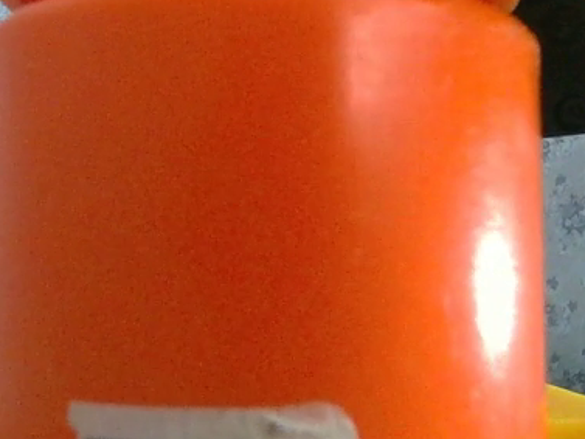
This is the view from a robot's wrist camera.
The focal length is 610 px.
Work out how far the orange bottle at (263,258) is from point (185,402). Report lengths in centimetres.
1.3 cm
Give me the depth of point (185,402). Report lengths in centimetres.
4.9 cm
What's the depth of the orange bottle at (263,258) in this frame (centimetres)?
4.7 cm
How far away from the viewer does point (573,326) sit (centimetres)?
68.3 cm
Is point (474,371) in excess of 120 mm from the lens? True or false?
False
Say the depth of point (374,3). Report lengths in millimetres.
42 mm
